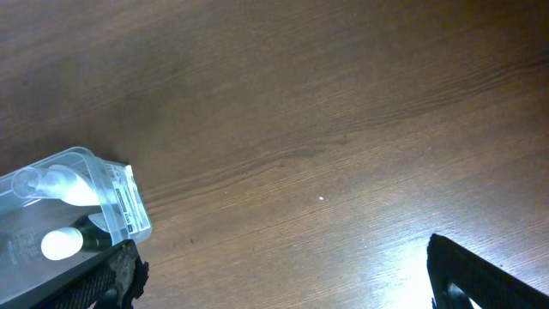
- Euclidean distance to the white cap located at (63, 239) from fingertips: 29.1 centimeters
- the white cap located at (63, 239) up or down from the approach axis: down
